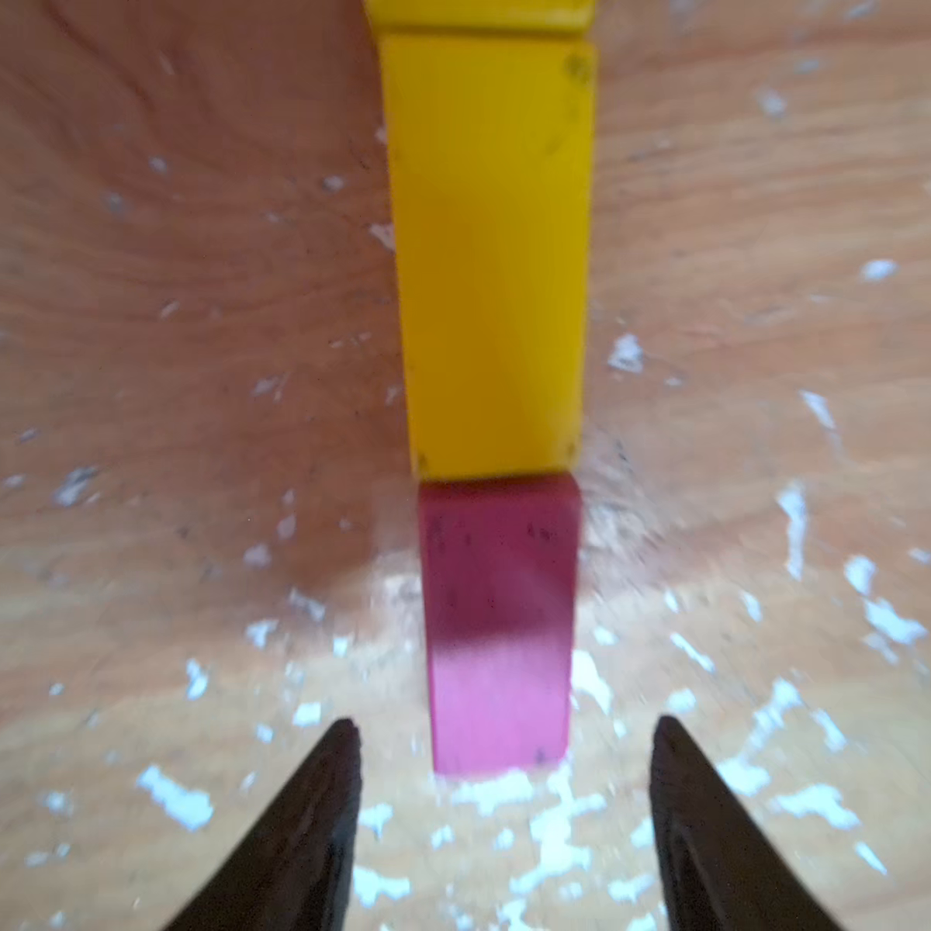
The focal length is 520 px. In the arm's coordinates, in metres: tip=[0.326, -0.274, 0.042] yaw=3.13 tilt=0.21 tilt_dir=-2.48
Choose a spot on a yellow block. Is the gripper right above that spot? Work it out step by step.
Yellow block: at (493, 257)
Going straight down, the gripper lands at: (498, 705)
Gap right in the picture: about 0.000 m
Gap up in the picture: about 0.078 m
Picture right, in the arm's axes = (cos(yaw), sin(yaw)) = (cos(3.13), sin(3.13)) = (-1.000, 0.012)
Picture up, in the arm's axes = (-sin(yaw), cos(yaw)) = (-0.012, -1.000)
Move = gap right * picture right + gap up * picture up = 0.000 * (-1.000, 0.012) + 0.078 * (-0.012, -1.000) = (-0.001, -0.078) m
Target = tip + move = (0.326, -0.274) + (-0.001, -0.078) = (0.325, -0.352) m
Length of the move = sqrt((-0.001)^2 + (-0.078)^2) = 0.078 m
Lined up (within 0.02 m)? 0.078 >= 0.02, so no
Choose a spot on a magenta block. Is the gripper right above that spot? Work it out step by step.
Magenta block: at (496, 621)
Going straight down, the gripper lands at: (498, 705)
Gap right in the picture: about 0.000 m
Gap up in the picture: about 0.019 m
Picture right, in the arm's axes = (cos(yaw), sin(yaw)) = (cos(3.13), sin(3.13)) = (-1.000, 0.012)
Picture up, in the arm's axes = (-sin(yaw), cos(yaw)) = (-0.012, -1.000)
Move = gap right * picture right + gap up * picture up = 0.000 * (-1.000, 0.012) + 0.019 * (-0.012, -1.000) = (0.000, -0.019) m
Target = tip + move = (0.326, -0.274) + (0.000, -0.019) = (0.326, -0.293) m
Length of the move = sqrt(0.000^2 + (-0.019)^2) = 0.019 m
Lined up (within 0.02 m)? 0.019 < 0.02, so yes
